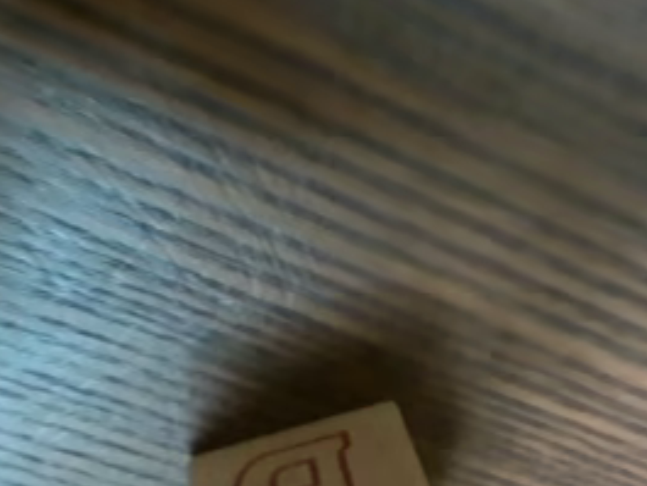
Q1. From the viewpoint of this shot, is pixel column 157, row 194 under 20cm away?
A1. Yes

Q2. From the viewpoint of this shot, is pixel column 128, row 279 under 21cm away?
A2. Yes

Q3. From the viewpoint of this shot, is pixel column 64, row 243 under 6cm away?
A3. No

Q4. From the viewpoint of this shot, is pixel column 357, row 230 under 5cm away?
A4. No

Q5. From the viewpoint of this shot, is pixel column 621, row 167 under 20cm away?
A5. Yes

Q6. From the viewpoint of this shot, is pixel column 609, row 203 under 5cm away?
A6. No

